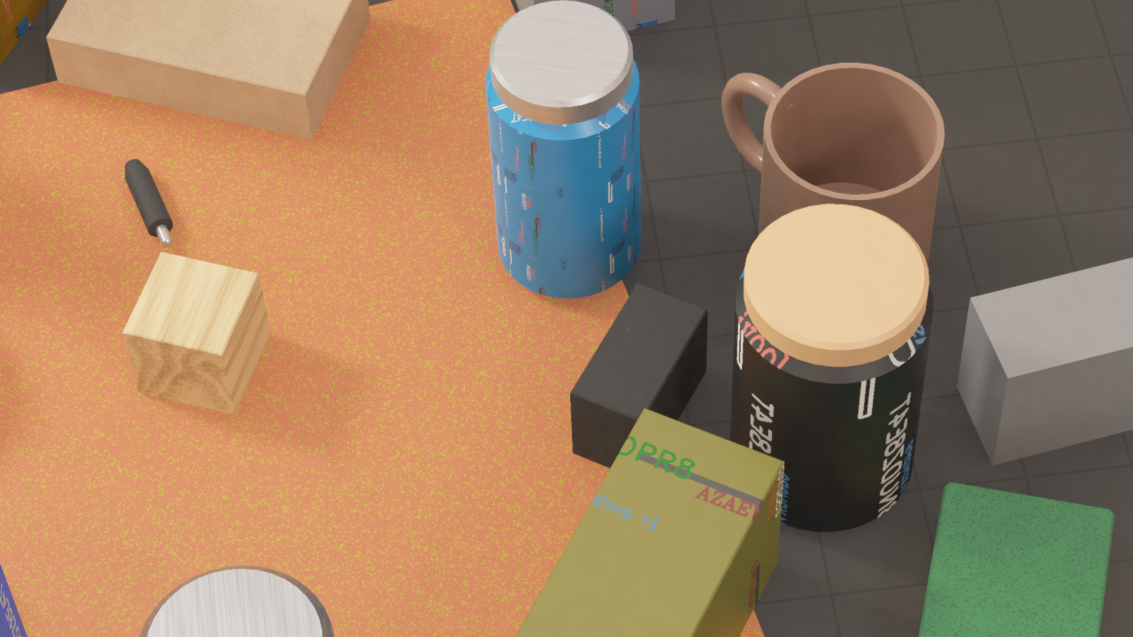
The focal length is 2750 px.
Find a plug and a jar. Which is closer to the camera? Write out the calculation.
Plug: at (149, 202), depth ~ 127.2 cm
Jar: at (565, 149), depth ~ 115.6 cm
Depths: 115.6 < 127.2
Closer: jar
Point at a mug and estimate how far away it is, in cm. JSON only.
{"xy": [843, 143], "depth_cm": 125.7}
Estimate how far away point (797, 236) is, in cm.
109.5
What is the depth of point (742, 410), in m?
1.133
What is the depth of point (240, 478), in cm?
119.4
